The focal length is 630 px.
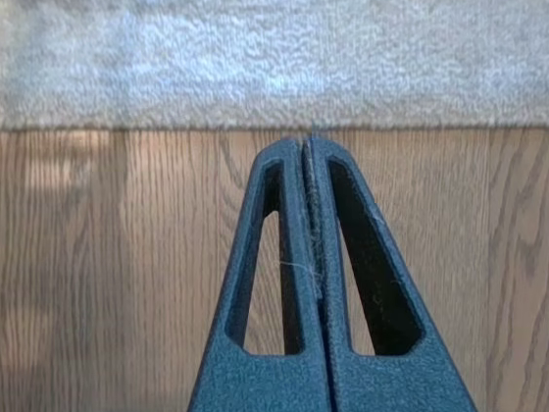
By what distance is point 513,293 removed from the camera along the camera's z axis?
0.595m

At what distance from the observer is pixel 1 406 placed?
0.605m

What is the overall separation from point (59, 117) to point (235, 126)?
165 millimetres

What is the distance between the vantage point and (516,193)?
23.22 inches

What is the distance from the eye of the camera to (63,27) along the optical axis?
1.870ft

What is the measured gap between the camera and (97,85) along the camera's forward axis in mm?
575

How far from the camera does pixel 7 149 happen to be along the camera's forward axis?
1.923 feet

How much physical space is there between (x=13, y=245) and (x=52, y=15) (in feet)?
0.723

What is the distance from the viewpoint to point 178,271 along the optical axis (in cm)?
59.5

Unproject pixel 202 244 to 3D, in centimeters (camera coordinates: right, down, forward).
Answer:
(-6.9, 3.6, 59.3)

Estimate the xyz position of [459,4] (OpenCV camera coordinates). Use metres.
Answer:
(0.167, -0.183, 0.572)

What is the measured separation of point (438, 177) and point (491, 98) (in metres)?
0.086

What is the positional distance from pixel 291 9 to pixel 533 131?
25.0 centimetres

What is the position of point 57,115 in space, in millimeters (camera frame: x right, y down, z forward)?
(-203, -84, 577)

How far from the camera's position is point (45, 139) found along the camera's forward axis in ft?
1.921

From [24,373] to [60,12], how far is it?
1.129 feet

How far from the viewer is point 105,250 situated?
594 millimetres

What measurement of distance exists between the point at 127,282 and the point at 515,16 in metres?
0.434
